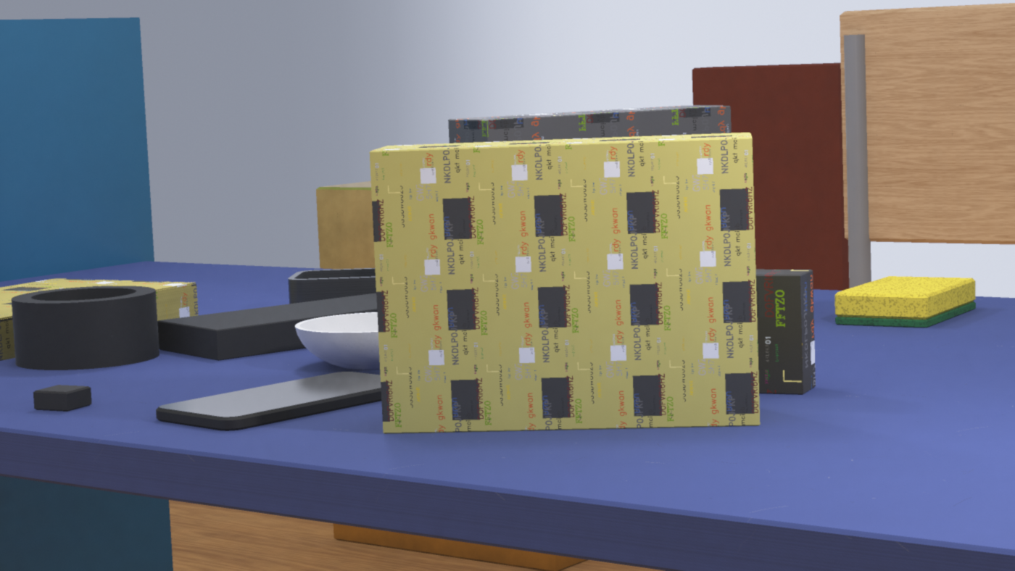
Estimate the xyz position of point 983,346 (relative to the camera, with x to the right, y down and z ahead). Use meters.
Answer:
(0.322, 0.041, 1.398)

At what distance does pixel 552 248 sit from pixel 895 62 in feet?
4.96

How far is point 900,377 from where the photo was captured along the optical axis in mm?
1285

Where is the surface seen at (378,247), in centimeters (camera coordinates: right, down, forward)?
(-7.2, -2.1, 115.4)

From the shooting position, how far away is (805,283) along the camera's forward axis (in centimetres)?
124.0

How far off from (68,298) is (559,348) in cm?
53.2

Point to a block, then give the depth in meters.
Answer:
[62, 398], 1.286 meters

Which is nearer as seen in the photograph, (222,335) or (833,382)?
(833,382)

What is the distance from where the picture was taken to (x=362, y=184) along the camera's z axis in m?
3.48

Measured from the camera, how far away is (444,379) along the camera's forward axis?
1.16m

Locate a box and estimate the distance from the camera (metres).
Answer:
(566, 284), 1.145 metres

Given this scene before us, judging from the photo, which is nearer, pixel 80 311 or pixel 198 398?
pixel 198 398

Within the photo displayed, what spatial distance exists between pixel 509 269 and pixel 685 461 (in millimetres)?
163

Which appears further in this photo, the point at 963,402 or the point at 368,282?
the point at 368,282

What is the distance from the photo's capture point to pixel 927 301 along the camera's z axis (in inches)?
58.86

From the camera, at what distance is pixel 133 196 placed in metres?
2.24

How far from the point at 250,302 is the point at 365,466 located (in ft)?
2.53

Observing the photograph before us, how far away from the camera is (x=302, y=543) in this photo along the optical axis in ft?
11.51

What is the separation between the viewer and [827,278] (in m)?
4.38
